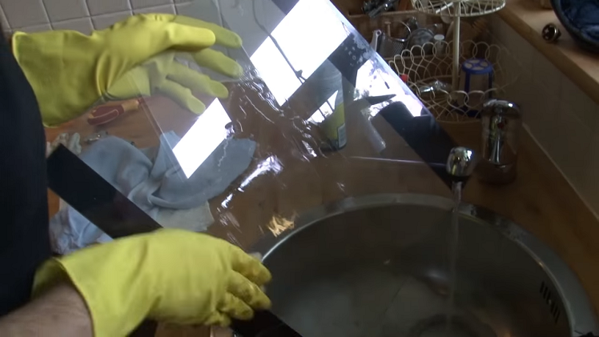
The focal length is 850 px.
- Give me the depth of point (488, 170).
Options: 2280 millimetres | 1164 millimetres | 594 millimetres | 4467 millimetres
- 1164 millimetres
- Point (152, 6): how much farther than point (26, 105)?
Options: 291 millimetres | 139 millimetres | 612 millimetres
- 612 millimetres
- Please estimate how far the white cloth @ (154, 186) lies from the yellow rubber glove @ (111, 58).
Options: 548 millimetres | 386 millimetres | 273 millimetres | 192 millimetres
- 192 millimetres
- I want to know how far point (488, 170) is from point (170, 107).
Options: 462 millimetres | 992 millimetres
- 462 millimetres
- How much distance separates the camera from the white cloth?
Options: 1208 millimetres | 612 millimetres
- 1208 millimetres
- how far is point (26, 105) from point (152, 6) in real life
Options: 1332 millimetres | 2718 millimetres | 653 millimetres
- 653 millimetres
